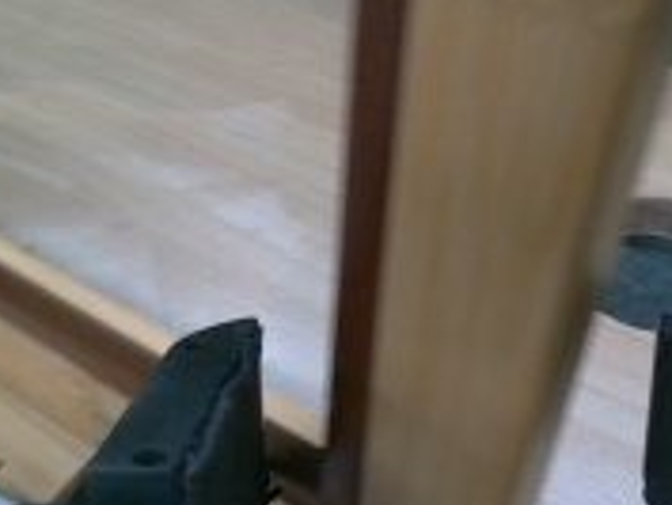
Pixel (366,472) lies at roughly 9.4 cm from the camera.
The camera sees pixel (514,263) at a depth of 7.0 cm.
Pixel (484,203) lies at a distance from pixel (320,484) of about 4.8 cm.
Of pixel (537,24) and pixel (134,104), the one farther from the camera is pixel (134,104).
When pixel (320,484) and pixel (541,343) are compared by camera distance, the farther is pixel (320,484).
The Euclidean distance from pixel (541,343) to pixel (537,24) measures 2.7 cm.
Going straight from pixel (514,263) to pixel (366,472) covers 3.6 cm.
